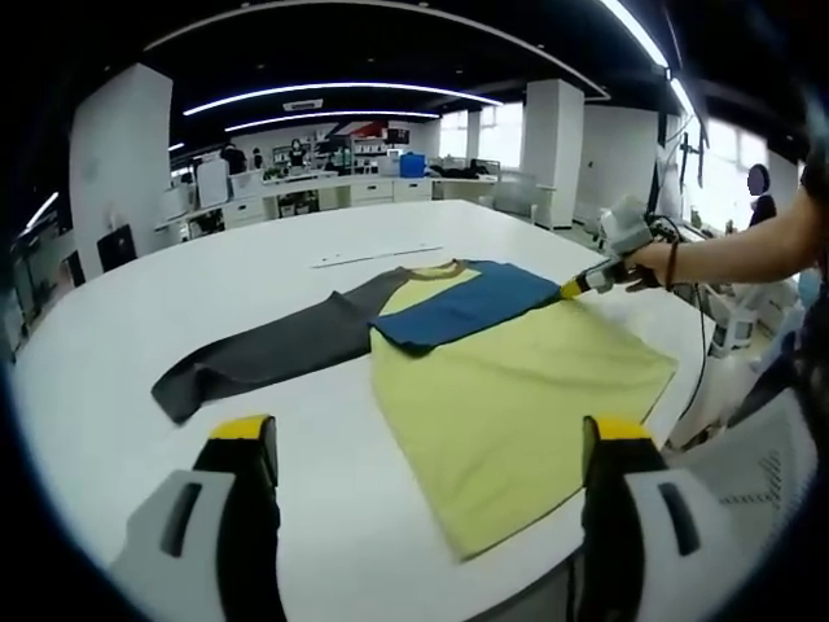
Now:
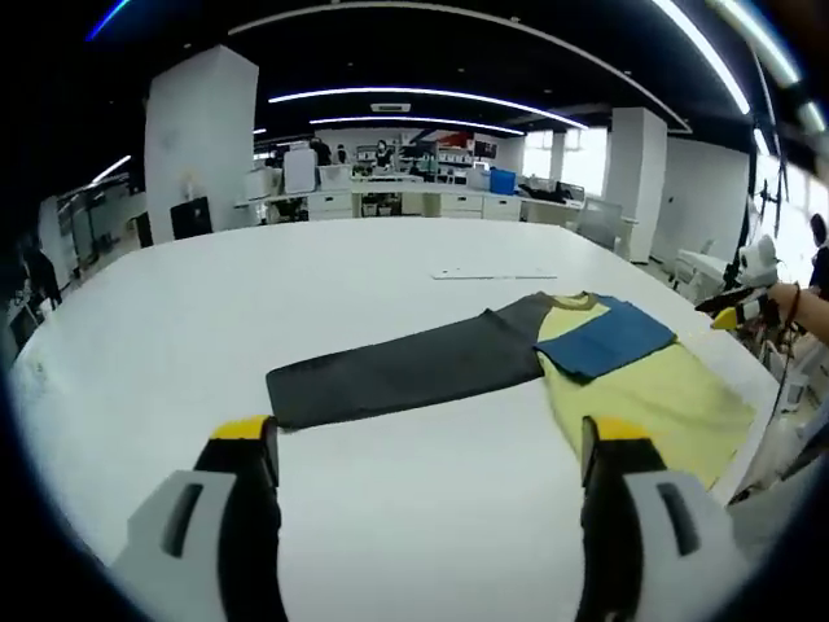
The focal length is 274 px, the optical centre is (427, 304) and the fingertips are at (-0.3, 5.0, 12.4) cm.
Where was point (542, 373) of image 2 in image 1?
[369, 349]
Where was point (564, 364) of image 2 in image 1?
[396, 337]
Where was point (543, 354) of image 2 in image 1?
[375, 329]
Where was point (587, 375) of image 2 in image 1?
[423, 344]
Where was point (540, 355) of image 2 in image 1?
[372, 331]
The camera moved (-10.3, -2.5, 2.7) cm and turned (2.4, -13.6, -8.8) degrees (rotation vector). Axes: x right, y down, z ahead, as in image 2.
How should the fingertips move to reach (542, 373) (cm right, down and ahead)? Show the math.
In image 1: (369, 349)
Lens distortion: too large to triangulate
Estimated depth: about 29.7 cm
Right of the camera: about 13.6 cm
Down from the camera: about 8.2 cm
Offset = (right, down, depth) - fingertips = (13.6, 8.2, 29.7) - (-0.3, 5.0, 12.4) = (13.9, 3.2, 17.3) cm
Between the fingers? no
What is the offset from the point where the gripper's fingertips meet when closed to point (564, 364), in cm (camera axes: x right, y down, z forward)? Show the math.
In image 1: (396, 337)
Lens distortion: too large to triangulate
Estimated depth: about 29.9 cm
Right of the camera: about 16.7 cm
Down from the camera: about 7.4 cm
Offset = (right, down, depth) - fingertips = (16.7, 7.4, 29.9) - (-0.3, 5.0, 12.4) = (17.0, 2.4, 17.5) cm
Between the fingers? no
